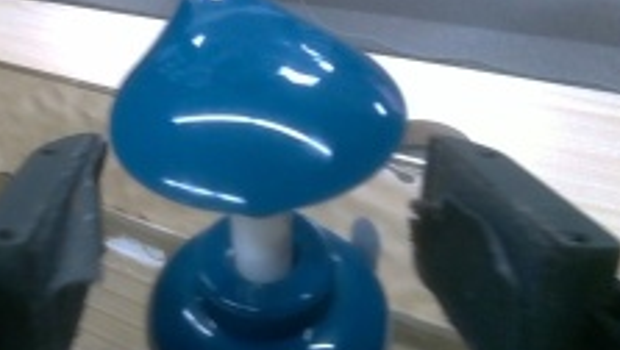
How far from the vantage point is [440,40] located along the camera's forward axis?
1949 mm

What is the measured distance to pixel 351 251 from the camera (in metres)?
0.097

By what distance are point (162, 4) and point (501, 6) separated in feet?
3.747

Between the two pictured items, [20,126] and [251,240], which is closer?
[251,240]

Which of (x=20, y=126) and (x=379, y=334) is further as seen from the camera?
(x=20, y=126)

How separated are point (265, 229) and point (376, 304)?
1.34 inches

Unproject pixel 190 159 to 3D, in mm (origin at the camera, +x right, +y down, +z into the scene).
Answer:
(-11, -1, 54)

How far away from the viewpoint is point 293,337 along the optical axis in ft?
0.285

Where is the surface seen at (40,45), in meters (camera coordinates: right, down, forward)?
(-0.202, -0.097, 0.424)

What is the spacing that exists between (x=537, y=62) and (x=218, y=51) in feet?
6.346

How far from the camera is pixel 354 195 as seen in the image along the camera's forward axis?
0.778 ft

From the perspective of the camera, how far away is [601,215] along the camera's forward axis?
305 millimetres

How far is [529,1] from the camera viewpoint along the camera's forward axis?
6.941ft

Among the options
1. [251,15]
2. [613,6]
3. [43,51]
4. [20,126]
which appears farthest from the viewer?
[613,6]

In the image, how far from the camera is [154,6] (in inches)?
79.76

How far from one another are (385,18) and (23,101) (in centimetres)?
188.0

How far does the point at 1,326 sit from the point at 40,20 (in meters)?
0.451

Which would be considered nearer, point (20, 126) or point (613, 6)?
point (20, 126)

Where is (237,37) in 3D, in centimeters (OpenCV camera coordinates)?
(-0.7, -1.4, 6.1)

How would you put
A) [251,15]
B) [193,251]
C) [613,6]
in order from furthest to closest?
[613,6]
[193,251]
[251,15]

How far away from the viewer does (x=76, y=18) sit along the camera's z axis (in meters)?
0.456

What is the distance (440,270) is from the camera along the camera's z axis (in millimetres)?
99
